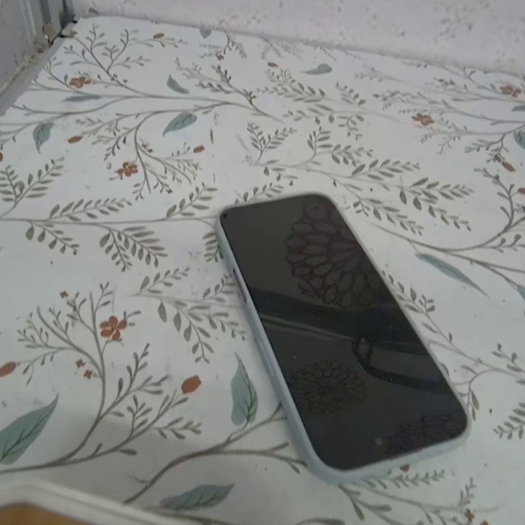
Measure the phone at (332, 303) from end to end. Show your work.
Real size ~ 14.0 cm
Edges: (291, 196), (394, 466)
Size in the image = sqrt((394 - 291)**2 + (466 - 196)**2) = 289 px
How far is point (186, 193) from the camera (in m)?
0.27
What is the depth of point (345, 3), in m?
0.40
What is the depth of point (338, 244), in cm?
23.5
